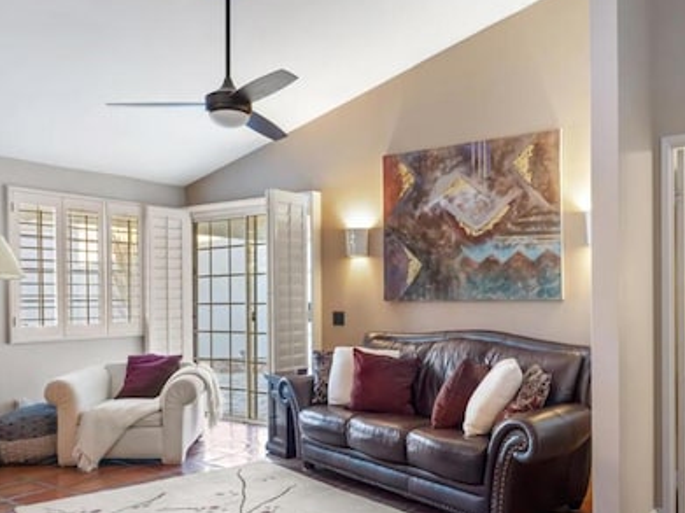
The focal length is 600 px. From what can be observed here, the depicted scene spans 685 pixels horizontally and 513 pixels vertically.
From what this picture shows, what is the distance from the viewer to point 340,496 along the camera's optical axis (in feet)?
12.3

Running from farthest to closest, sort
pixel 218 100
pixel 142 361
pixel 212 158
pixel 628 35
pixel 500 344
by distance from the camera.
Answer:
pixel 212 158 → pixel 142 361 → pixel 500 344 → pixel 218 100 → pixel 628 35

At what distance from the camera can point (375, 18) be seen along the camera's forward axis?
437cm

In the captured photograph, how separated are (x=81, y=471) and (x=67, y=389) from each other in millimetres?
620

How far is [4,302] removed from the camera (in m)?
5.39

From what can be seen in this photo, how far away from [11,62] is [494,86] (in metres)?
3.33

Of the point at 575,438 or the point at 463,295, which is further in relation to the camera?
the point at 463,295

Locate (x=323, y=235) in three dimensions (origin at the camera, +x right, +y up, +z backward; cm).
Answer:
(-17, 19, -570)

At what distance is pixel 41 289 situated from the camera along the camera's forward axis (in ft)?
18.4

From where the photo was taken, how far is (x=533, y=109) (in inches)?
173

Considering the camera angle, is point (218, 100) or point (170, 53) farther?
point (170, 53)

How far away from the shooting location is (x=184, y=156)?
6161 millimetres

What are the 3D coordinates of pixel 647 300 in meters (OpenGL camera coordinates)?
(1.59, -0.23, -3.02)

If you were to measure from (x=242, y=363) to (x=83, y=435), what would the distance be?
1835 mm

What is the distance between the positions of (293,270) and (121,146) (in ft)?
6.36

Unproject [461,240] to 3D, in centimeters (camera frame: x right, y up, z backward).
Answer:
(95, 12, -472)

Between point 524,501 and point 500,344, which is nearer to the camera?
point 524,501

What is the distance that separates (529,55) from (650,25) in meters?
1.28

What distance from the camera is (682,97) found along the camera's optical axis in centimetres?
310

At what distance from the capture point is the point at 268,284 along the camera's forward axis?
5119mm

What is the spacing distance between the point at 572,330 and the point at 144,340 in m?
4.27

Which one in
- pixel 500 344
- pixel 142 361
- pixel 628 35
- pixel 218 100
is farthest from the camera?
pixel 142 361

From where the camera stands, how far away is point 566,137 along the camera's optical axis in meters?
4.22
